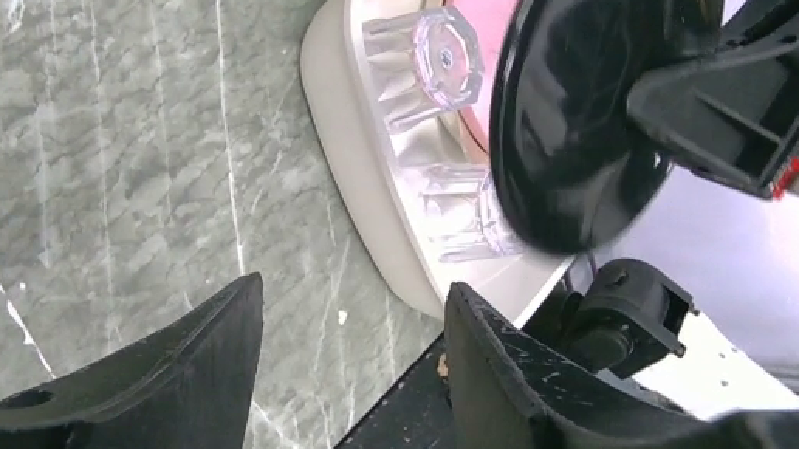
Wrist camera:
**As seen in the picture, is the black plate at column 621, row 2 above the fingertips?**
Yes.

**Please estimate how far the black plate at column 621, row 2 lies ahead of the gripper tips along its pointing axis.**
Around 0.122 m.

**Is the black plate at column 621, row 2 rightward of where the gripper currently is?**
Yes.

